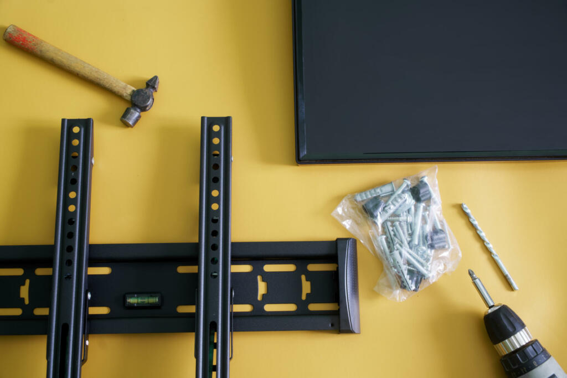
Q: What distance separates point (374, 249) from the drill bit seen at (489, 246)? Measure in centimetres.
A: 15.7 cm
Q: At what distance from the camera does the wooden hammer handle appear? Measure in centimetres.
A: 60.7 cm
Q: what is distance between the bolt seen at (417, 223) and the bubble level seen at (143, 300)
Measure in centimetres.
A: 37.4 cm
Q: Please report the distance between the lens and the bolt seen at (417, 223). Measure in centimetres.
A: 57.9 cm
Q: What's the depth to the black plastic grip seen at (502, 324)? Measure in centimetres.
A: 52.8 cm
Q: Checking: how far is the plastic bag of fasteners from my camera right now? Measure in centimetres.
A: 57.6 cm
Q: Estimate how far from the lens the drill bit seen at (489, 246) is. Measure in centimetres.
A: 58.8 cm
